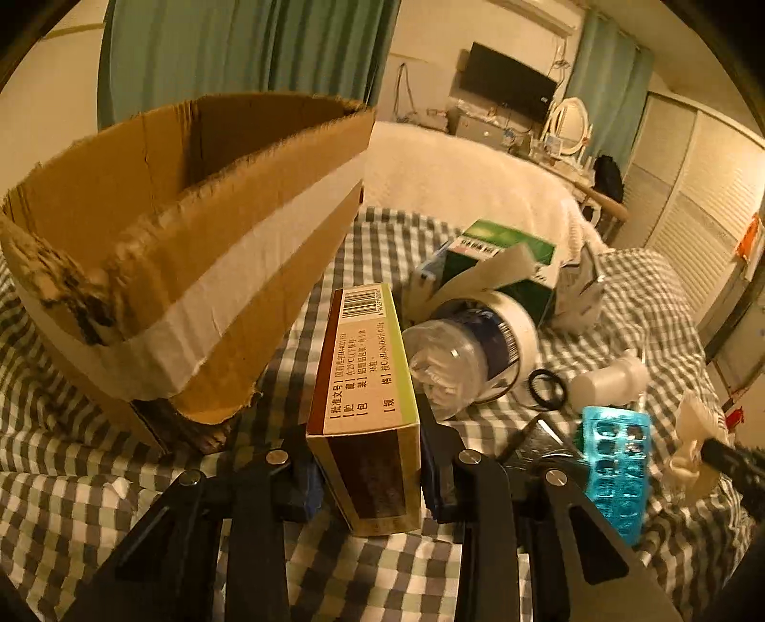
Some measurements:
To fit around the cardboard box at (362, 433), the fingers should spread 2.8cm.
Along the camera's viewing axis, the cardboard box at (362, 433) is 6.8cm out.
